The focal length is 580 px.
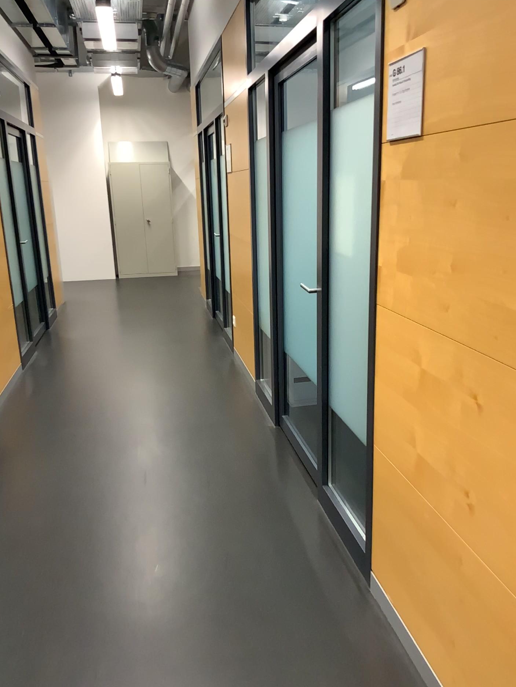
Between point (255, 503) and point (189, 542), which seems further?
point (255, 503)

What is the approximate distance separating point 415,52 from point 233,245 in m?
3.34

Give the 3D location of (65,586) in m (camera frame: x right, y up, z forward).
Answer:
(-0.73, -0.93, 2.25)

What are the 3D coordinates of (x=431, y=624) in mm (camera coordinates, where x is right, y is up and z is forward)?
(497, -805, 1687)

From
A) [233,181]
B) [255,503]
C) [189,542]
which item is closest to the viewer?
[189,542]

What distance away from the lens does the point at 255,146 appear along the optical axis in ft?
11.0

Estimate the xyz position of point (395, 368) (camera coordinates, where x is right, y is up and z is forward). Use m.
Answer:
(0.43, -0.08, 1.81)

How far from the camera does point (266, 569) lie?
232cm

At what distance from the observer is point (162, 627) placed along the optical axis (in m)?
2.03

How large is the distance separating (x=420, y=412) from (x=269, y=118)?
212 centimetres

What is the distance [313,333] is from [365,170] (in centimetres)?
104

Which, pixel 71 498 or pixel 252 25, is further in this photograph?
pixel 252 25

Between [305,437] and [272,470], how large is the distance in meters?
0.45

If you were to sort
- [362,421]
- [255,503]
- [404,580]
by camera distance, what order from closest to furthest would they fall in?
[404,580]
[362,421]
[255,503]

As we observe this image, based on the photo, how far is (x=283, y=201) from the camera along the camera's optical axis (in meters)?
3.22

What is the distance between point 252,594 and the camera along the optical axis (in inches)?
85.7

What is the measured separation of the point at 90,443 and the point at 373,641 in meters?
2.12

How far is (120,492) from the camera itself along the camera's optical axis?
2.91 metres

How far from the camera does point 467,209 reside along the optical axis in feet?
4.36

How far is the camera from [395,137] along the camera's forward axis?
5.44ft

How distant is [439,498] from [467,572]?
196 millimetres

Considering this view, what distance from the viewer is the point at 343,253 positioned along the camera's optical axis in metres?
2.19

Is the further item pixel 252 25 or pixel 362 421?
pixel 252 25
